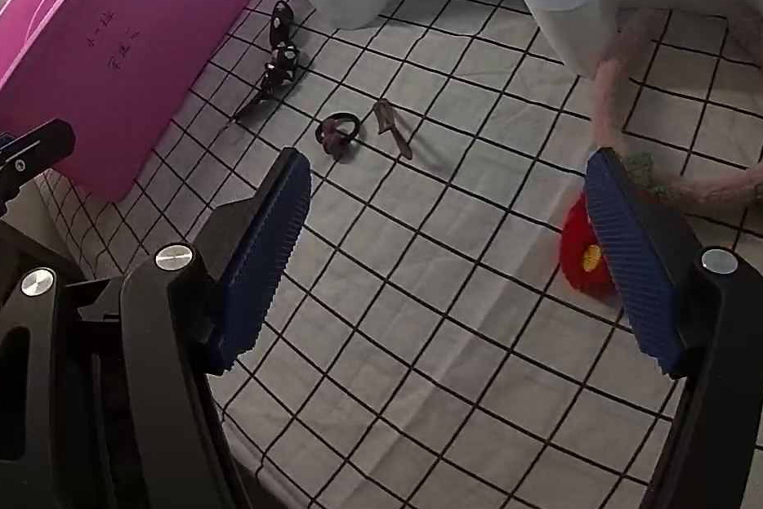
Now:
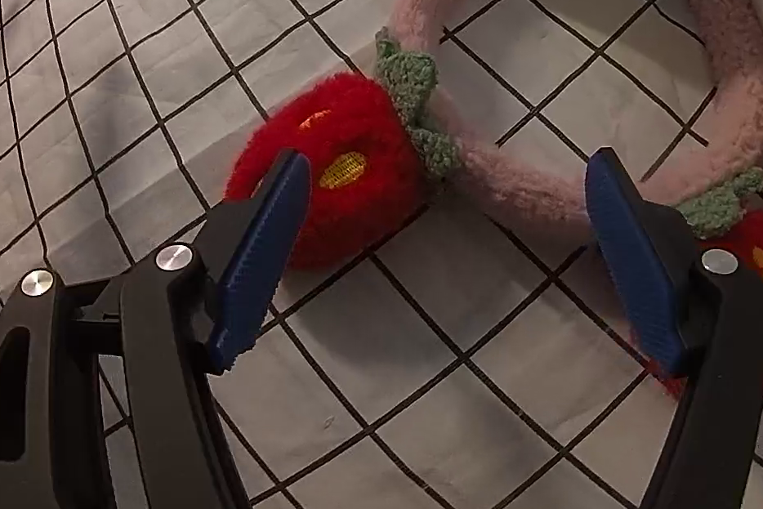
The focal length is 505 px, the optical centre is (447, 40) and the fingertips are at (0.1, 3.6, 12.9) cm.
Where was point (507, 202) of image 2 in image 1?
[707, 201]
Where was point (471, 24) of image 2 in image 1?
[631, 119]
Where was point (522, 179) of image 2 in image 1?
[709, 187]
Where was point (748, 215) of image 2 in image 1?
out of view
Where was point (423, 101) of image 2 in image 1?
[649, 174]
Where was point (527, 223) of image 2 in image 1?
[719, 207]
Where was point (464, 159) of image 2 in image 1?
[680, 191]
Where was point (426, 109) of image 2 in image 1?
[651, 177]
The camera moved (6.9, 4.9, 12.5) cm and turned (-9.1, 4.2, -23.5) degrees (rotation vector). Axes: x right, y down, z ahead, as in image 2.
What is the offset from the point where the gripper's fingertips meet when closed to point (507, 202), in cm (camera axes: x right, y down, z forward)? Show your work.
Match in image 1: (707, 201)
Lens distortion: too large to triangulate
Estimated depth: about 13.7 cm
Right of the camera: about 1.7 cm
Down from the camera: about 4.6 cm
From the fingertips = (right, down, depth) - fingertips = (1.7, 4.6, 13.7) - (0.1, 3.6, 12.9) = (1.6, 1.0, 0.8) cm
Would the fingertips close on that exact spot? maybe
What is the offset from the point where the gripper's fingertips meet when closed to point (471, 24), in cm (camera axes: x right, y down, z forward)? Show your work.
Match in image 1: (631, 119)
Lens distortion: too large to triangulate
Estimated depth: about 20.8 cm
Right of the camera = (x - centre x) * depth / focal length = (471 - 447) * 20.8 / 505 = 1.0 cm
Down from the camera = (y - centre y) * depth / focal length = (24 - 40) * 20.8 / 505 = -0.7 cm
From the fingertips = (right, down, depth) - fingertips = (1.0, -0.7, 20.8) - (0.1, 3.6, 12.9) = (0.9, -4.3, 7.9) cm
Would the fingertips close on that exact spot? no
